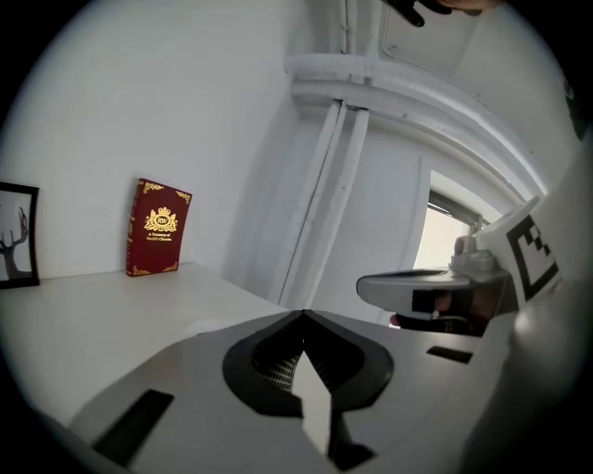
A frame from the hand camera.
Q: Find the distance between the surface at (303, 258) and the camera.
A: approx. 756 millimeters
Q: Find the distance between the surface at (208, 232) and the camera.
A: approx. 549 millimeters
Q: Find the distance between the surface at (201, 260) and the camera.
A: approx. 549 millimeters
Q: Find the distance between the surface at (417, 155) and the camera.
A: approx. 763 millimeters
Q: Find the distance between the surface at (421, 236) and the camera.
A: approx. 761 millimeters
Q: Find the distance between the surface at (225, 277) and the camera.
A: approx. 740 millimeters
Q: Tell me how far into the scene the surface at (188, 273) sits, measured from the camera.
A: approx. 414 millimeters
